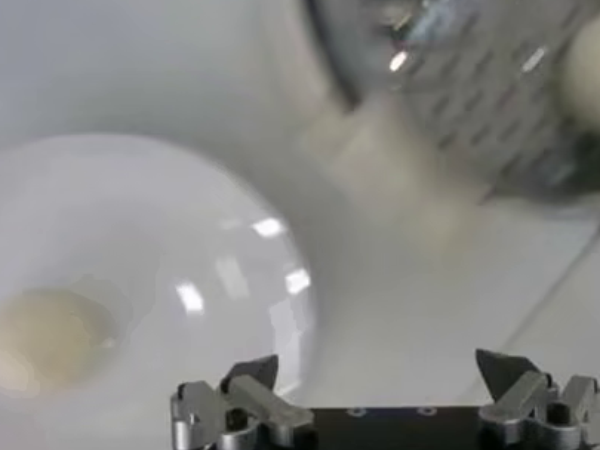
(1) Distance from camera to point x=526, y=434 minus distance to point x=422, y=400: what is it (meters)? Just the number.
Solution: -0.149
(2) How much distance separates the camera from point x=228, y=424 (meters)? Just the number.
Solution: 0.146
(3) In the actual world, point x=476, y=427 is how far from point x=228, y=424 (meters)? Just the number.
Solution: 0.075
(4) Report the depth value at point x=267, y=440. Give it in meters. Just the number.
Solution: 0.145
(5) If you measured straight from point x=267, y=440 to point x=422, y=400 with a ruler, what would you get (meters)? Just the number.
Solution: 0.169
